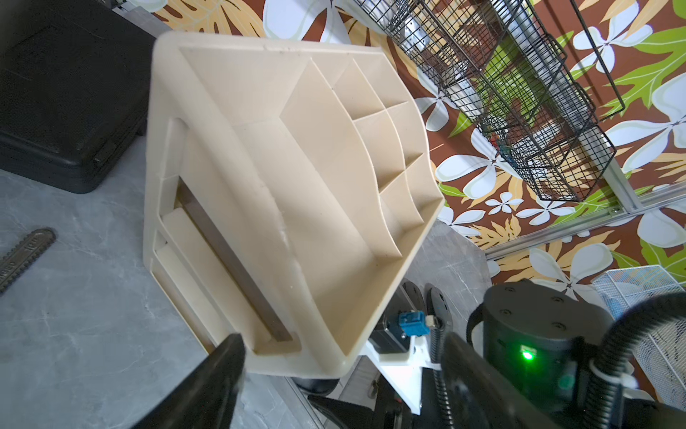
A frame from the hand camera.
Relative to the gripper, the beige organiser at (308, 197) is on the left.
Pointing the fingers straight at the black case at (77, 55) calls for a shift of 305 millimeters to the left and 114 millimeters up.
Counting only the direction the gripper points, the black case at (77, 55) is ahead of the jaw tips by 263 millimeters.
